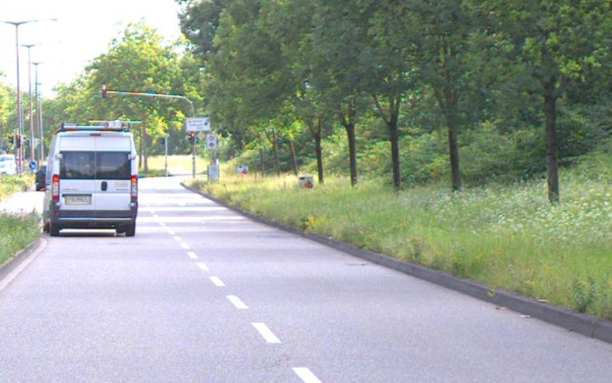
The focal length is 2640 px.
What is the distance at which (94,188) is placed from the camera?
62248mm

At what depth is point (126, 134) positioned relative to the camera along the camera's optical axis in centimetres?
6236

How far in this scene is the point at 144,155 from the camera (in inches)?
2464

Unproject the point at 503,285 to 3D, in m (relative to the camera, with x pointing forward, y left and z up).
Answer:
(32.12, -2.38, -1.13)

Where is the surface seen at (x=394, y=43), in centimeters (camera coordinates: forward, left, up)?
(6925, -231, 384)

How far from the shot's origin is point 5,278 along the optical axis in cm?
3273

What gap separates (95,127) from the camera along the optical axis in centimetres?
6380

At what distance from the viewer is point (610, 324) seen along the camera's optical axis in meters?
25.2

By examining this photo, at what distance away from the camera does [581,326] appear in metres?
26.6

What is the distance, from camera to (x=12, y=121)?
61283 millimetres

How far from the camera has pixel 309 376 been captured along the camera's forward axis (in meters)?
19.9
